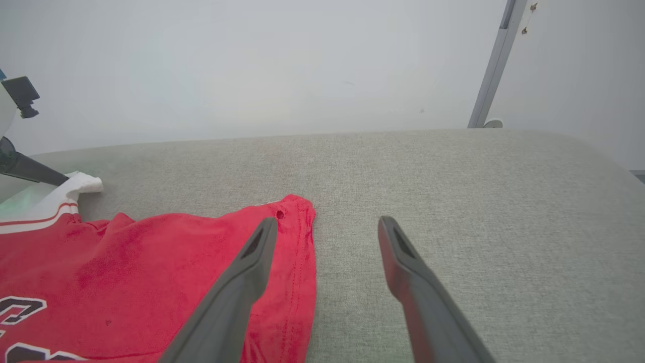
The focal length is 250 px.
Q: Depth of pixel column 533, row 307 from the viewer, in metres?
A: 0.174
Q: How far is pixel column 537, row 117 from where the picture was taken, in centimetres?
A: 56.5
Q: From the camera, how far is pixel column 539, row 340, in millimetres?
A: 159
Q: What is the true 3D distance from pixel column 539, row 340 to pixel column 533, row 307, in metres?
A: 0.023
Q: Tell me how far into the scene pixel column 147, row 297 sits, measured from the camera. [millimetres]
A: 195
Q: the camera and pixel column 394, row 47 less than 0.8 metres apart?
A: Yes
